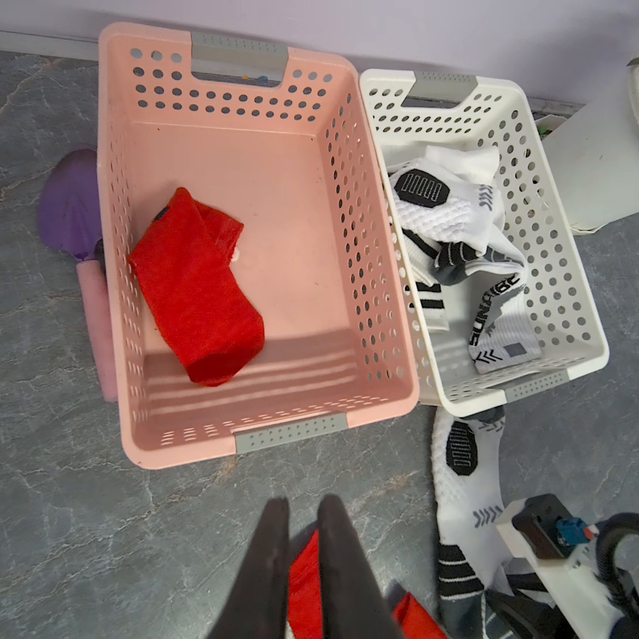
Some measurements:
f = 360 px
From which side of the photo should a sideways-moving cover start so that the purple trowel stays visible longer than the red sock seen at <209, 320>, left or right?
right
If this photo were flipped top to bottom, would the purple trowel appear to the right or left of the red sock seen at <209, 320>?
left
